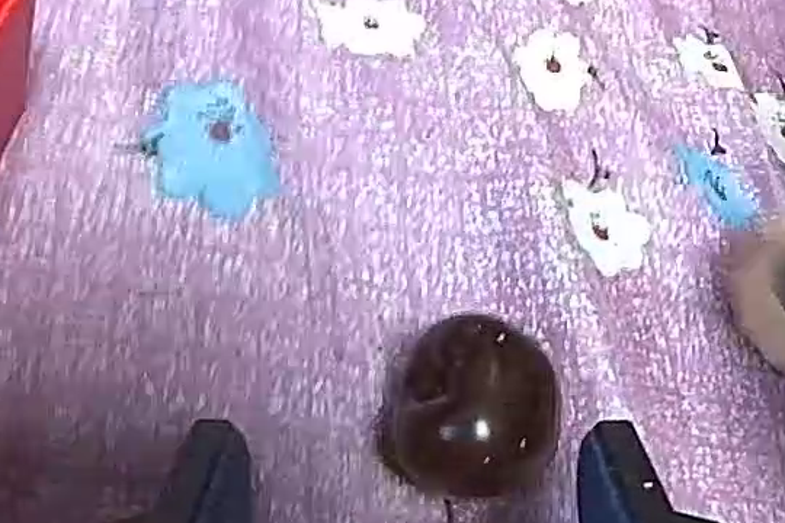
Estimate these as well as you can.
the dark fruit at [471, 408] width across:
2.6cm.
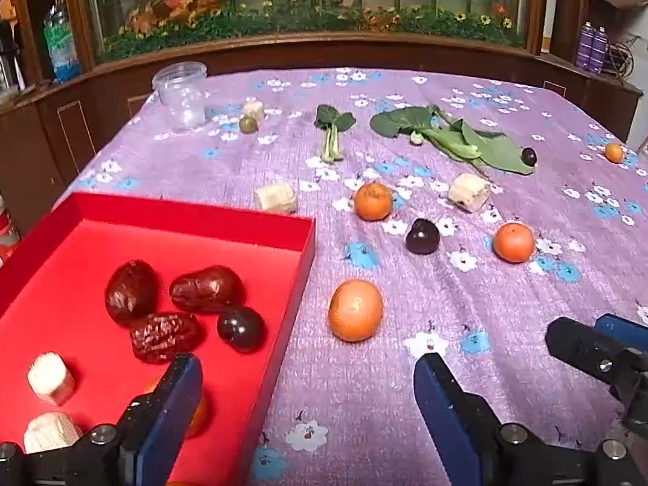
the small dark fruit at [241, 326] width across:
2.9cm.
